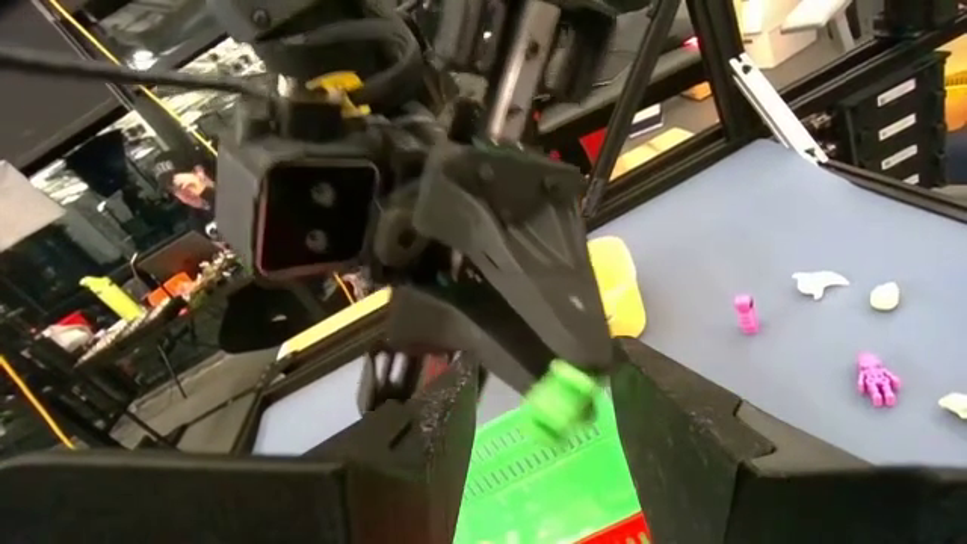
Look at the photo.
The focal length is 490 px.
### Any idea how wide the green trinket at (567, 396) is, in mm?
15mm.

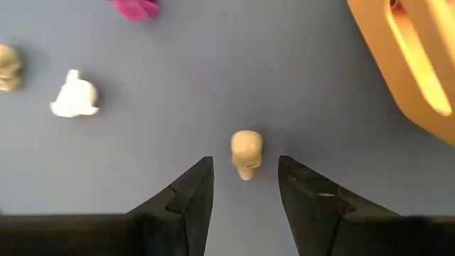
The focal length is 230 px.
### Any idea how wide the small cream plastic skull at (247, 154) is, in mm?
13mm.

